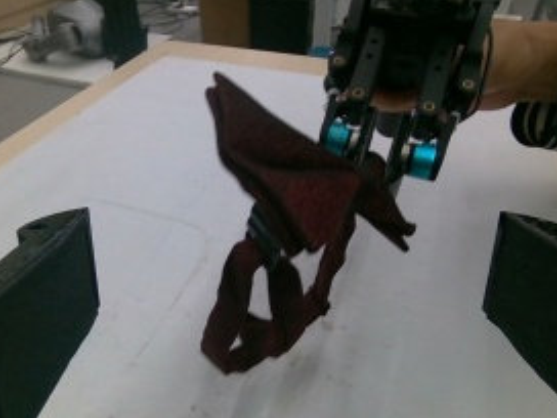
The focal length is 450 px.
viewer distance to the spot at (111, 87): 60.6 cm
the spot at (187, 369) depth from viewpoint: 26.0 cm
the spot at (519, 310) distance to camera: 9.0 cm
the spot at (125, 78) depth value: 62.8 cm
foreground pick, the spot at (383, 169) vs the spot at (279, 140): The spot at (279, 140)
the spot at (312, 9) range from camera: 205.9 cm
